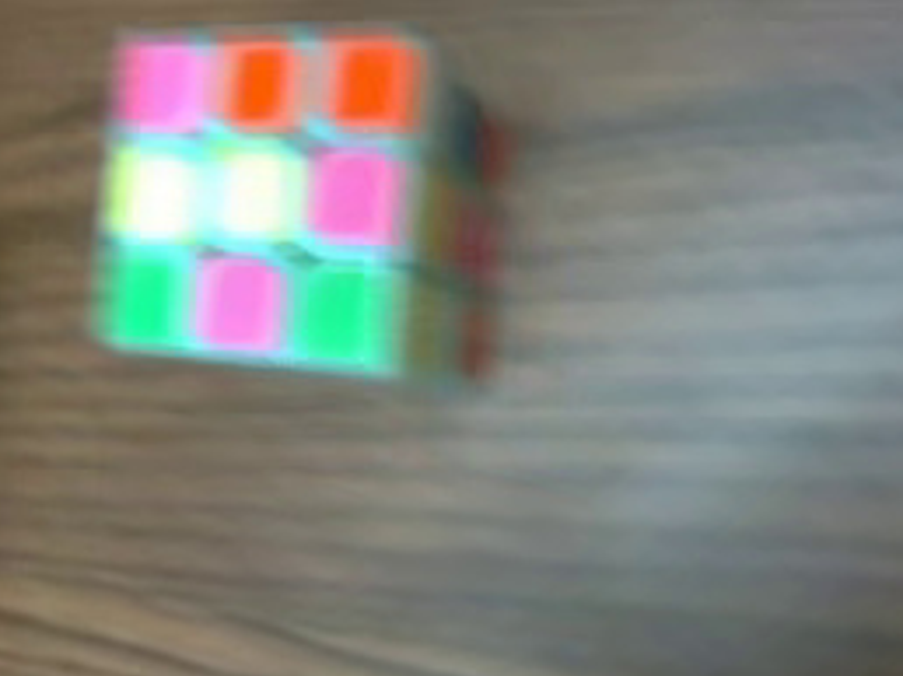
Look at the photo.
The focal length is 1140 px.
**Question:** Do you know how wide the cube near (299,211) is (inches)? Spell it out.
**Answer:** Three inches

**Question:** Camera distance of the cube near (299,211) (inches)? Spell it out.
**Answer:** Seven inches

